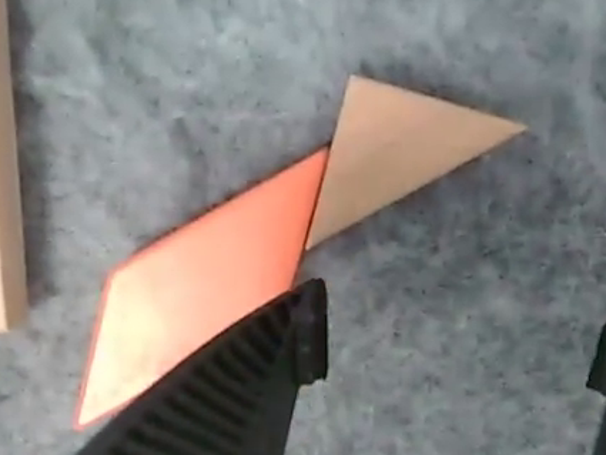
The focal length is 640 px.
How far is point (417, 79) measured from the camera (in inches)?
4.85

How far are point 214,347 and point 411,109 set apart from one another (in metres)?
0.054

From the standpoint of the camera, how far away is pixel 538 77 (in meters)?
0.121

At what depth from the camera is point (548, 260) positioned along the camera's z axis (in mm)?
129

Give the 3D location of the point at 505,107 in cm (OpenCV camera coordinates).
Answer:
(4.0, -2.4, 12.3)

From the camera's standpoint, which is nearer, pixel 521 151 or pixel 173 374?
pixel 173 374

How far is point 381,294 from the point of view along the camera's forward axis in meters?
0.134

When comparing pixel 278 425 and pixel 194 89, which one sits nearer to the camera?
pixel 278 425

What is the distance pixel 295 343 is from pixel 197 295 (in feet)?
0.081

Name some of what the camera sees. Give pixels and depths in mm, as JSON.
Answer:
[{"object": "orange parallelogram", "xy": [201, 283], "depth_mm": 128}, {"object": "tan triangle", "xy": [394, 150], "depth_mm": 119}]

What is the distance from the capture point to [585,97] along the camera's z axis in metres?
0.122

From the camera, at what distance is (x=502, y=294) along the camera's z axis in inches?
5.17

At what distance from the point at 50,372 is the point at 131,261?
0.034m

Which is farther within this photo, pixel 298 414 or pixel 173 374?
pixel 298 414

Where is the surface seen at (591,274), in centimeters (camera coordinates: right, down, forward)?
(6.0, 1.0, 12.9)

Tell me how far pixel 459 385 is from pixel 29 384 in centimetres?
9.1

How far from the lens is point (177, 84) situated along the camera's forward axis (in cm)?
12.8

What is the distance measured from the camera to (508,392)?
5.36 inches
